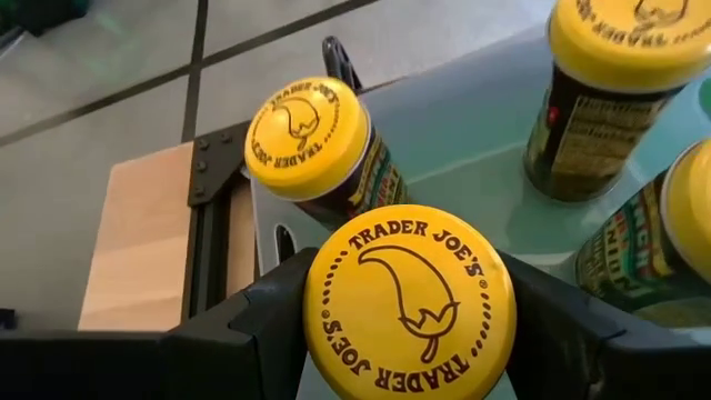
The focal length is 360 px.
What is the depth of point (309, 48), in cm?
151.1
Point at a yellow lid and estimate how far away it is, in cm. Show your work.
Pixel: (411, 305)
Endpoints: (305, 301), (514, 303)
Size in the image = sqrt((514 - 305)^2 + (303 - 301)^2) = 209 px
Real size ≈ 4.6 cm
Distance = focal length * real size / size in the image = 360 * 4.6 / 209 = 7.9 cm
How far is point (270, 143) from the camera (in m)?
0.139
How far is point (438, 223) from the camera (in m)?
0.086
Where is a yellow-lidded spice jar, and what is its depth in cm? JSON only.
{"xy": [630, 45], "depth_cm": 10.6}
